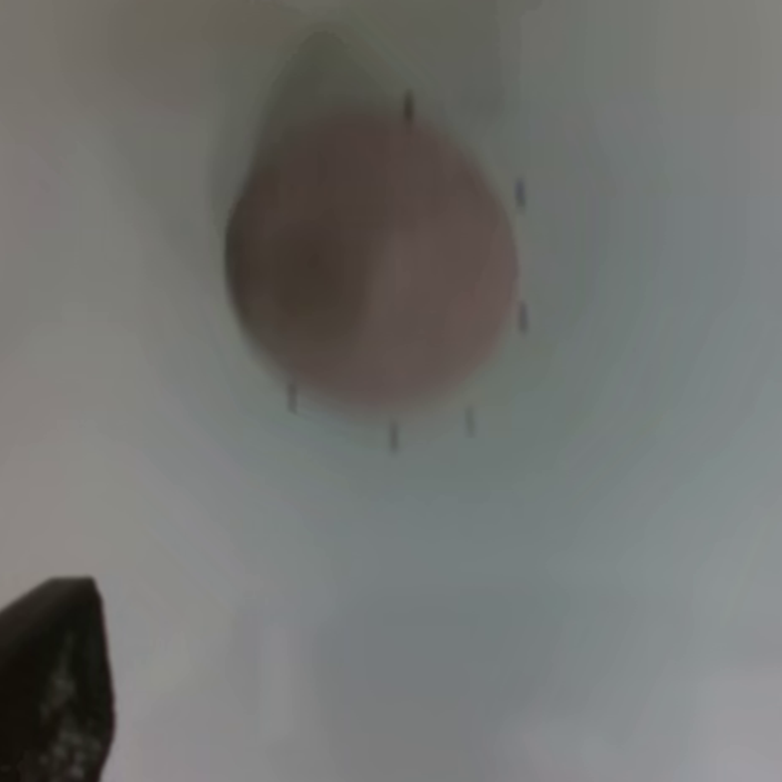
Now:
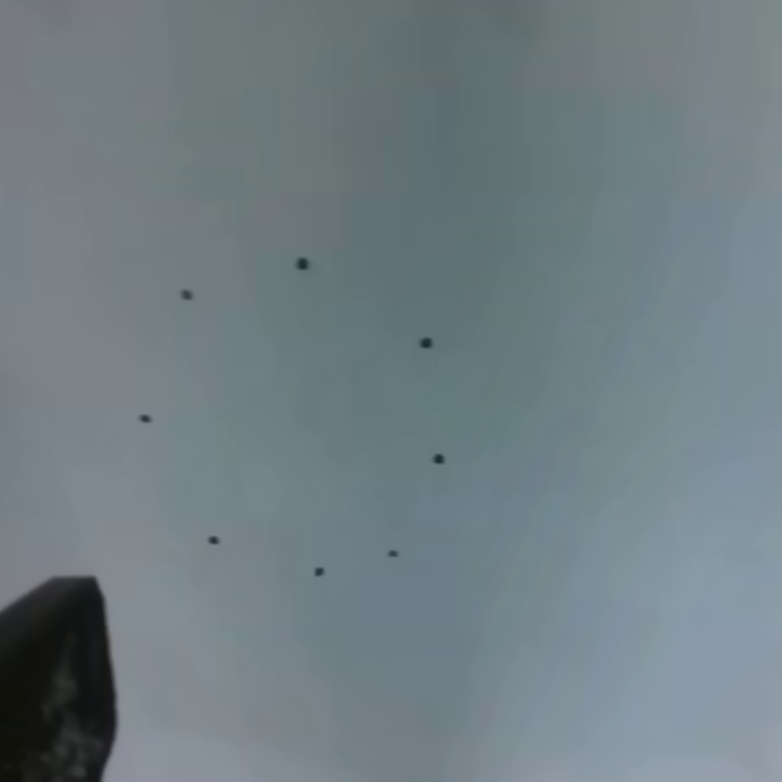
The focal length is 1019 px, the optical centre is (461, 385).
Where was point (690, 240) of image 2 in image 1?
[767, 25]
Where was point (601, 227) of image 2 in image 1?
[687, 10]
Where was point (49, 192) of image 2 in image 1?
out of view
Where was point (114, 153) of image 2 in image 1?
out of view
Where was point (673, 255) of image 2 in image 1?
[751, 40]
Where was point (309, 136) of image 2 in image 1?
out of view
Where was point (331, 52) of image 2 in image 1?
out of view
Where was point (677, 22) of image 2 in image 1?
out of view
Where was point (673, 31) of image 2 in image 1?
out of view
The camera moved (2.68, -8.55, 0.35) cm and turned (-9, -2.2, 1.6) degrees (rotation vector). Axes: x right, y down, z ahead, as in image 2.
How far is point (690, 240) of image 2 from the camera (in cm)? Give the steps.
Match in image 1: (767, 25)
Lens distortion: small
Corrected for the turn = (767, 25) rotated by (9, 2.2, -1.6) degrees = (821, -184)
Shift in y = -184 − 240 = -424 px
Pixels from centre = -184 − 385 = -569 px
Depth = (focal length × move down − pixels from centre × move ahead) / shift = (1019 × (-8.55) − (-569) × 0.35) / (-424) = (-8712.45 − (-199.15)) / (-424) = -8513.3 / (-424) = 20.1 cm
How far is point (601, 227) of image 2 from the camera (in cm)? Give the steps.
Match in image 1: (687, 10)
Lens distortion: small
Corrected for the turn = (687, 10) rotated by (9, 2.2, -1.6) degrees = (734, -197)
Shift in y = -197 − 227 = -424 px
Pixels from centre = -197 − 385 = -582 px
Depth = (focal length × move down − pixels from centre × move ahead) / shift = (1019 × (-8.55) − (-582) × 0.35) / (-424) = (-8712.45 − (-203.7)) / (-424) = -8508.75 / (-424) = 20.1 cm
